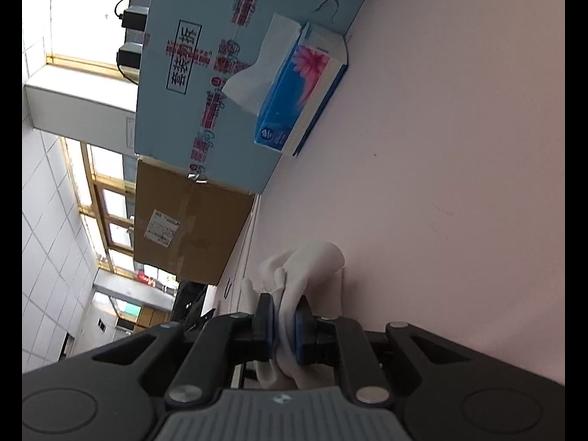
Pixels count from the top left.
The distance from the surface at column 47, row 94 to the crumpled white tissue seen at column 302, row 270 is 289.4 cm.
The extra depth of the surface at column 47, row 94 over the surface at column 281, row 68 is 153.6 cm.
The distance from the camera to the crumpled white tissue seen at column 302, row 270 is 12.5 cm.
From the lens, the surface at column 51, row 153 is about 265.7 cm away.
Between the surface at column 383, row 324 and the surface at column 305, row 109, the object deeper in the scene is the surface at column 305, row 109.
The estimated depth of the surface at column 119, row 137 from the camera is 227.5 cm.
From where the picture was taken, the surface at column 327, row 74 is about 32.8 cm away.
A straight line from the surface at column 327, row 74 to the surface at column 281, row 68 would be 6.0 cm long.
